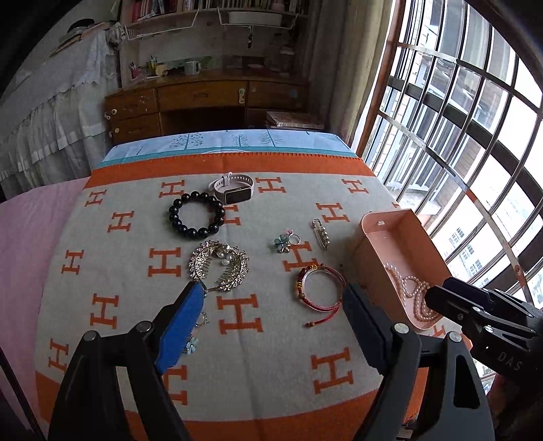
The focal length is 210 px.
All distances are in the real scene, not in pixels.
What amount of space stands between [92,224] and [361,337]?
39.3 cm

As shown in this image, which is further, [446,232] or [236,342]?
[446,232]

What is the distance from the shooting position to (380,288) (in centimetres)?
21.8

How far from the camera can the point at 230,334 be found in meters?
0.20

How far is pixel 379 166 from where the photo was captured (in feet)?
2.92

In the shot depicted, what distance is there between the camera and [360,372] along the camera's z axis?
0.17m

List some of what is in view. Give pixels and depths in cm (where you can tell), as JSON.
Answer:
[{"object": "pearl pin", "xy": [321, 232], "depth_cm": 29.9}, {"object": "rhinestone comb", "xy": [220, 265], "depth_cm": 24.9}, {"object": "black bead bracelet", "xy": [197, 219]}, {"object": "red cord bracelet", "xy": [319, 288]}, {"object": "pink box", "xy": [408, 233], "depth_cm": 29.9}, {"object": "wooden desk", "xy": [204, 98], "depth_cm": 91.2}]

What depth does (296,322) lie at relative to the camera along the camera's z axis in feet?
0.70

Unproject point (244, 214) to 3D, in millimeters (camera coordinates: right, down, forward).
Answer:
(-38, -24, 309)

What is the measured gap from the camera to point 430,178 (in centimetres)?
126.1

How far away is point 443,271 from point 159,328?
1.122ft

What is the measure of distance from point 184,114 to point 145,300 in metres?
1.24

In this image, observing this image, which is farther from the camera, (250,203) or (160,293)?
(250,203)

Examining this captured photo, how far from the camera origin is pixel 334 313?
219mm

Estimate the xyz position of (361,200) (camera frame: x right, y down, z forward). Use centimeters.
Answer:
(17.1, -5.5, 36.3)

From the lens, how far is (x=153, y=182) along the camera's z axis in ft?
1.11

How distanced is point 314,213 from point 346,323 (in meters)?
0.17

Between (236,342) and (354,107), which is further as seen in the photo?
(354,107)
